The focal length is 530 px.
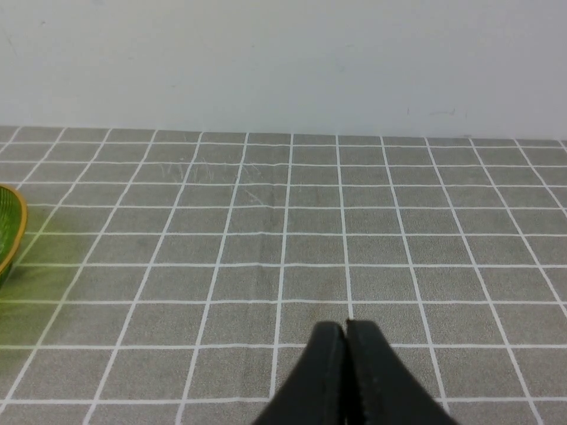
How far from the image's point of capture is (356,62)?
1.744 feet

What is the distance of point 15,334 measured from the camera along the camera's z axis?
0.338 meters

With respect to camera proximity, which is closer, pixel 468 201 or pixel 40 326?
pixel 40 326

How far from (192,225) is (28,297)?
4.90 inches

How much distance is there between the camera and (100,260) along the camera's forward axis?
39.9 cm

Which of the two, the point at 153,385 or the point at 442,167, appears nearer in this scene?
the point at 153,385

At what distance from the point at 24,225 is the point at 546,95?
1.600ft

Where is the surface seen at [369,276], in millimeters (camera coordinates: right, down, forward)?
(61, 46, 376)

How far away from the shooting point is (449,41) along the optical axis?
51.2cm

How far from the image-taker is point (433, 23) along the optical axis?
0.503 meters

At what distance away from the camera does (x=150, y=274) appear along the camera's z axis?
0.384m

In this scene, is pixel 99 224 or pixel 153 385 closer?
pixel 153 385

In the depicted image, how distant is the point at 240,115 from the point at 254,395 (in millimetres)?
347

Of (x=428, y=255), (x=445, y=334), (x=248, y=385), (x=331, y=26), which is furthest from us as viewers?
(x=331, y=26)

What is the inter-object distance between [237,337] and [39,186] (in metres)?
0.263

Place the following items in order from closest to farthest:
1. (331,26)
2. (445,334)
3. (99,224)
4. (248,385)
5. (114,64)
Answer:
1. (248,385)
2. (445,334)
3. (99,224)
4. (331,26)
5. (114,64)

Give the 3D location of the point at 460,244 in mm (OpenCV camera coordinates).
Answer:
(138, 25, 407)

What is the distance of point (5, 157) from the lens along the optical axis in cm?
53.8

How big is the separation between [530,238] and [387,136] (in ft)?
0.679

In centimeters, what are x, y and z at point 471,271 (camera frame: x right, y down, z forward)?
(13.6, 4.3, 37.9)

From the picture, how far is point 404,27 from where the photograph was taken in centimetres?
50.8

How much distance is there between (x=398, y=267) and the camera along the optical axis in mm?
385

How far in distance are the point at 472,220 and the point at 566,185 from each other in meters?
0.120
